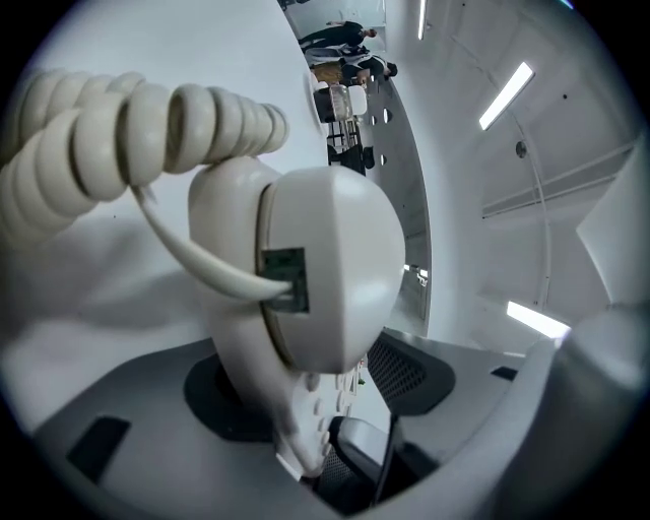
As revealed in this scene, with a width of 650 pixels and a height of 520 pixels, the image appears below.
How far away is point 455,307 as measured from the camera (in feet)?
7.721

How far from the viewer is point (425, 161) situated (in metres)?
2.364

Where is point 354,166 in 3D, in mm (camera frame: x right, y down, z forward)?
(438, -1292, 1972)

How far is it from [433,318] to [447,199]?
89.60 inches

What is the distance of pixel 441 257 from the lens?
7.937 feet

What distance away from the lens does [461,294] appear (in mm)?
2318

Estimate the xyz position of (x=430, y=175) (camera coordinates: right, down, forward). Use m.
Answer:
(2.008, -1.550, 2.365)

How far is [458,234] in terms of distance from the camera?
2307mm

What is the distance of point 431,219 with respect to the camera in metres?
2.433

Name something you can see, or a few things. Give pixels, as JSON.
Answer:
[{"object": "coiled cord", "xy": [123, 122]}, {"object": "handset", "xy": [326, 263]}]

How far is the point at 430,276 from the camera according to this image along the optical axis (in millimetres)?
2518

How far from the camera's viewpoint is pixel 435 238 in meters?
2.432
